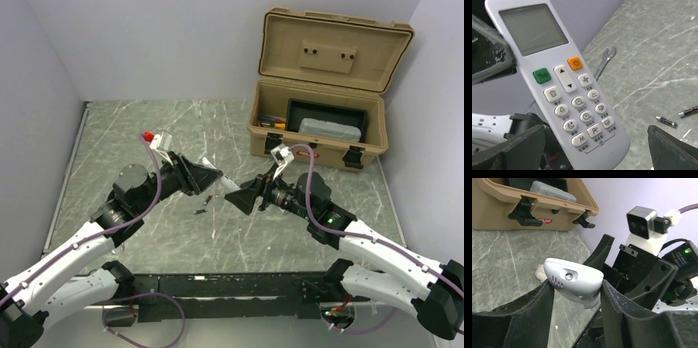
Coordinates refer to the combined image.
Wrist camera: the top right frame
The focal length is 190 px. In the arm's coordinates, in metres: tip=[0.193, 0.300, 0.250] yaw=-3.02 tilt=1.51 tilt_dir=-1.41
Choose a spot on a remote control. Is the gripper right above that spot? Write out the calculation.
Remote control: at (562, 88)
Spot straight below the gripper: (595, 129)
Gap right in the picture: about 0.004 m
Gap up in the picture: about 0.012 m
Picture right, in the arm's axes = (cos(yaw), sin(yaw)) = (cos(-3.02), sin(-3.02)) = (-0.993, -0.121)
Picture up, in the arm's axes = (-sin(yaw), cos(yaw)) = (0.121, -0.993)
Move = gap right * picture right + gap up * picture up = 0.004 * (-0.993, -0.121) + 0.012 * (0.121, -0.993) = (-0.003, -0.012) m
Target = tip + move = (0.193, 0.300) + (-0.003, -0.012) = (0.190, 0.288) m
Distance to move = sqrt((-0.003)^2 + (-0.012)^2) = 0.012 m
Lined up (within 0.02 m)? 0.012 < 0.02, so yes
